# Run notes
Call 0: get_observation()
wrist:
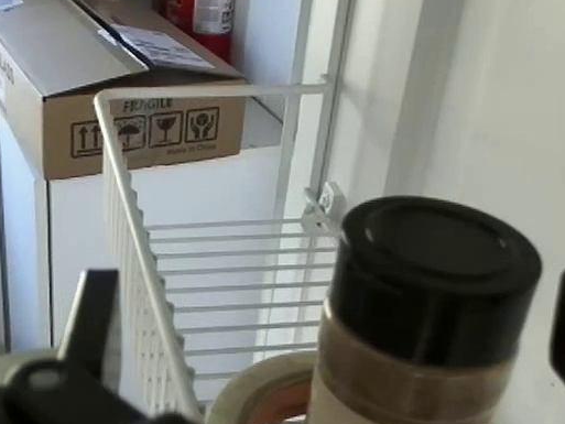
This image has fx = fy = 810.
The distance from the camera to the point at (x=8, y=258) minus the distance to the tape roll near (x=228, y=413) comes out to 100 cm.
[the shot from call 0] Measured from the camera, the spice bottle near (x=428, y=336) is 17 cm away.
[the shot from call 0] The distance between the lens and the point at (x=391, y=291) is 17 cm.
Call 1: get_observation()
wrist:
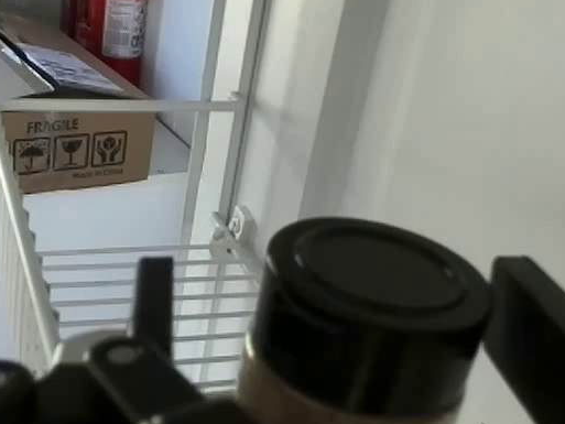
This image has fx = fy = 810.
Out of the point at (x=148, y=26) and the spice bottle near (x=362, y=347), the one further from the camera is the point at (x=148, y=26).
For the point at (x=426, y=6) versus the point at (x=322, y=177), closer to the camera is the point at (x=426, y=6).
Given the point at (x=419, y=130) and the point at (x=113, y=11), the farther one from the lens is the point at (x=113, y=11).
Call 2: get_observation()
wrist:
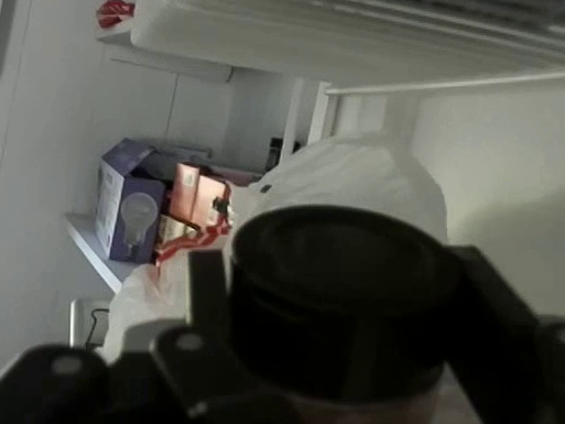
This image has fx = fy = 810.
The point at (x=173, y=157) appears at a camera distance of 118 cm.
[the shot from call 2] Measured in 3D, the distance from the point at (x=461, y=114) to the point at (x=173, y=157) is 91 cm.
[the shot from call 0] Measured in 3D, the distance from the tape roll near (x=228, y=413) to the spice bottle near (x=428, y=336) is 9 cm.
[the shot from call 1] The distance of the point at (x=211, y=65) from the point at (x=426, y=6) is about 13 cm.
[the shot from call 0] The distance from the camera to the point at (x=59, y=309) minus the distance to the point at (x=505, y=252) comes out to 83 cm.
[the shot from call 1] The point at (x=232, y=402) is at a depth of 10 cm.
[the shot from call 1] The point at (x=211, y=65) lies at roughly 36 cm from the camera.
